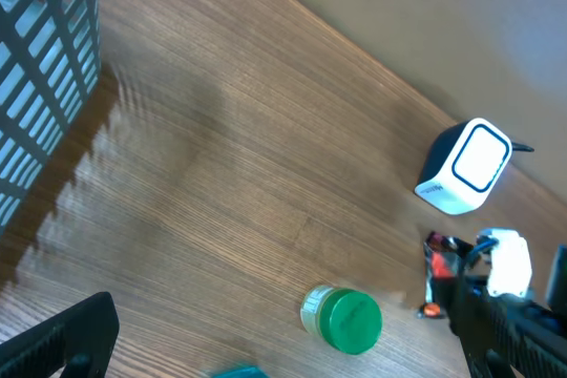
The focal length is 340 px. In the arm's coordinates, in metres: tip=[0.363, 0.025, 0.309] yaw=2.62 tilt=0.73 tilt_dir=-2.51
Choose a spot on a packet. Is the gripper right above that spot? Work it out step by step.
Packet: pixel (437, 265)
Going straight down, the gripper lands at: (191, 271)
Gap right in the image ≈ 0.326 m
Gap up in the image ≈ 0.009 m
Image right, in the arm's axes = (cos(yaw), sin(yaw)) = (cos(2.62), sin(2.62)) = (-0.867, 0.498)
Image up, in the arm's axes = (-sin(yaw), cos(yaw)) = (-0.498, -0.867)
Move = gap right × image right + gap up × image up = 0.326 × (-0.867, 0.498) + 0.009 × (-0.498, -0.867) = (-0.287, 0.155) m
New position = tip + move = (0.363, 0.025) + (-0.287, 0.155) = (0.076, 0.180) m
Distance to move = √((-0.287)² + 0.155²) = 0.326 m
Lined up (within 0.02 m)? 0.326 ≥ 0.02, so no
